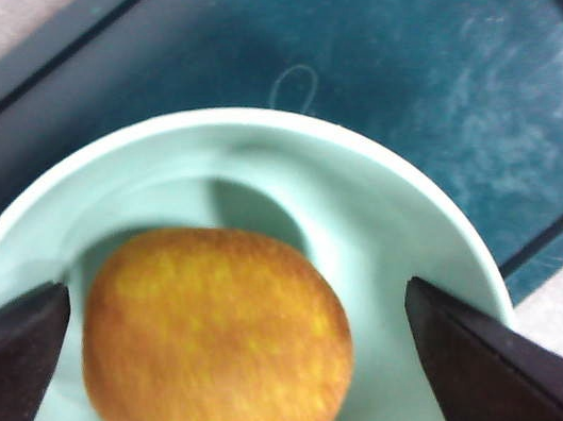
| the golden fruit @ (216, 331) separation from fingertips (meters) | 0.017 |
